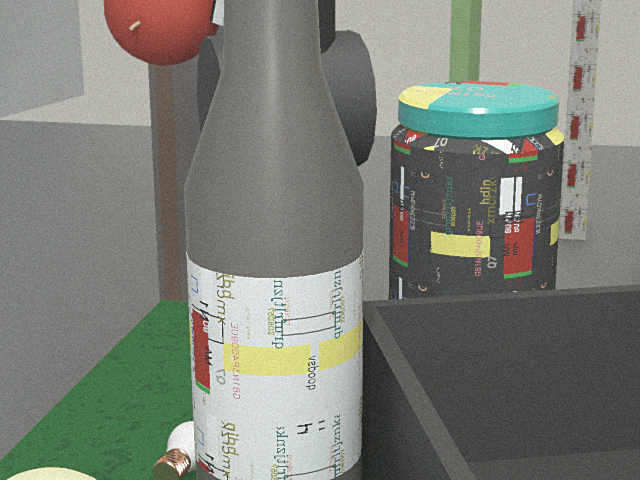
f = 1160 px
Compute the norm of the vector from point [188, 150] to the bulb at [177, 454]. Answer in m.
=> 1.778 meters
Between point [188, 150] and the jar at [474, 190], what's closest to the camera?
=> The jar at [474, 190]
Estimate depth: point [474, 400]. Answer in m.
=> 0.474 meters
Estimate the distance that separates point [210, 479] and point [489, 218]. Answer in m.
=> 0.201 meters
